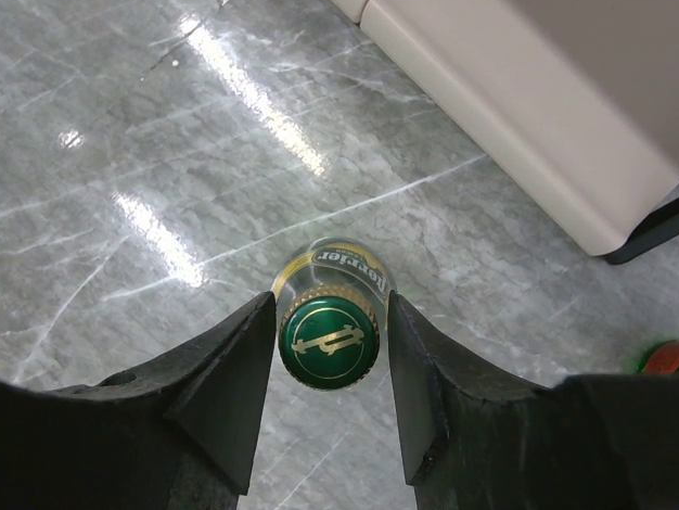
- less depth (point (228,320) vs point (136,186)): Point (228,320).
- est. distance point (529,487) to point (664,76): 336 millimeters.
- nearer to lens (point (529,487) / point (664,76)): Point (529,487).
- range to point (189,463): 71 millimeters.
